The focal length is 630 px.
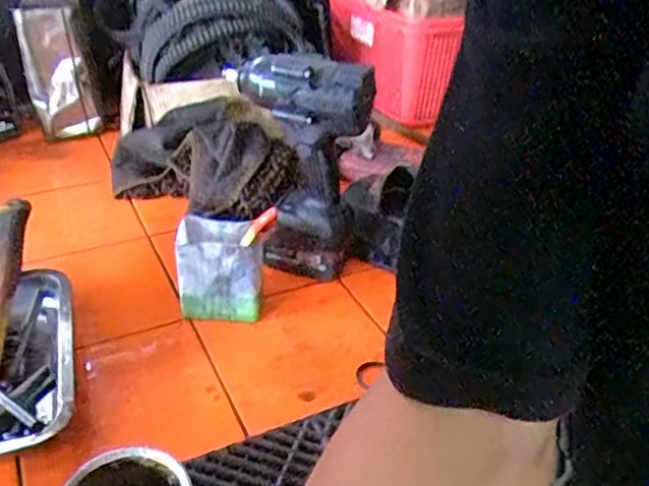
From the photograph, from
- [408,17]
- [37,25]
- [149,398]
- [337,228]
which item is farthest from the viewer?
[408,17]

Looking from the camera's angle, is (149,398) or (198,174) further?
(198,174)

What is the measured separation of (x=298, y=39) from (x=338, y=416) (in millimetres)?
907

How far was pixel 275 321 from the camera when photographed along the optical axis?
0.76 metres

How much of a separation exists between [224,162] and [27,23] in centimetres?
41.1

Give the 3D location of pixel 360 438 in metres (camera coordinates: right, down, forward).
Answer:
(0.014, 0.074, 0.238)

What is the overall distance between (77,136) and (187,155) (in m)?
0.31

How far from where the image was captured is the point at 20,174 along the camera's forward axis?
1048 mm

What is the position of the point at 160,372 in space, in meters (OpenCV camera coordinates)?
(-0.180, 0.142, 0.695)

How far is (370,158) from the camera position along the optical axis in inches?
41.27

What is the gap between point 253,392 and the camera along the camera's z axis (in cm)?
66.8

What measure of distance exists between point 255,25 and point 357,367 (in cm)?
68.6

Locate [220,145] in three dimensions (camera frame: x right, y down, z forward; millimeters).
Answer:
(-164, -153, 994)

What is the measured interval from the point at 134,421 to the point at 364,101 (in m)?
0.42

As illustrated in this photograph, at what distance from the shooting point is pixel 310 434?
61.0cm

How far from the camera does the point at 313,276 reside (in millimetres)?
824

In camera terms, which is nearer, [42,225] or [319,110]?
[319,110]

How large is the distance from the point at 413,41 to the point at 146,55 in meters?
0.49

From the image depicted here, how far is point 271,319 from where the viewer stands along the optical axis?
76.6cm

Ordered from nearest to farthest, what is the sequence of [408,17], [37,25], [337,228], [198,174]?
1. [337,228]
2. [198,174]
3. [37,25]
4. [408,17]

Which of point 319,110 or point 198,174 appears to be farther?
point 198,174

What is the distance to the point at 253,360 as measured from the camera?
705 millimetres

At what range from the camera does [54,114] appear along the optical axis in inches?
46.57
